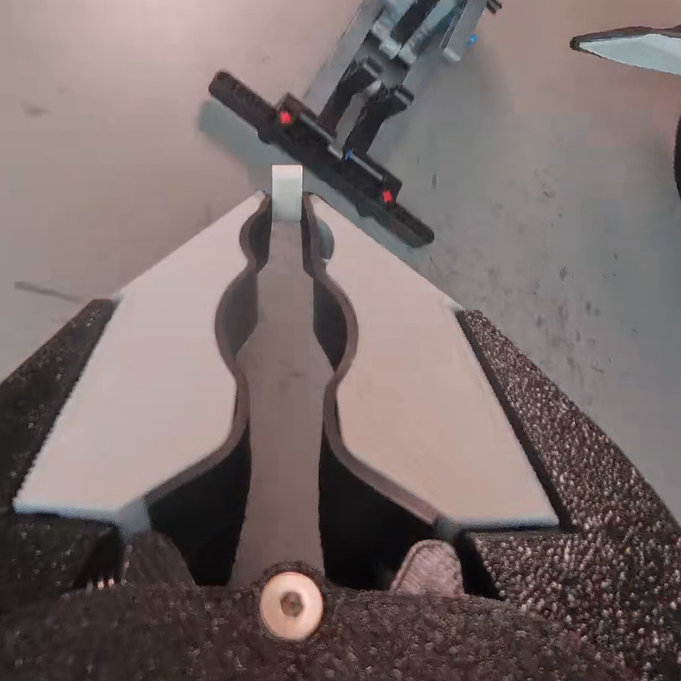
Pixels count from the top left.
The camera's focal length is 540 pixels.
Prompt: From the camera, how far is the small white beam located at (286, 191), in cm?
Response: 13.6

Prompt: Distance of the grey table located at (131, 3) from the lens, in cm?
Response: 16.9

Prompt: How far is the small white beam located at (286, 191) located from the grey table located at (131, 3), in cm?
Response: 10.6

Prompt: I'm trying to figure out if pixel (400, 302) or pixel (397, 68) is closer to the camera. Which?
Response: pixel (400, 302)

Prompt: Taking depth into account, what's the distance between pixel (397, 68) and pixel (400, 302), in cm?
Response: 15.8

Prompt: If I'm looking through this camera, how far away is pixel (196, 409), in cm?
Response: 7.7

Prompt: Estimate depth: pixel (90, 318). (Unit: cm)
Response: 8.9

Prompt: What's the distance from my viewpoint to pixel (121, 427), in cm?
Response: 7.4

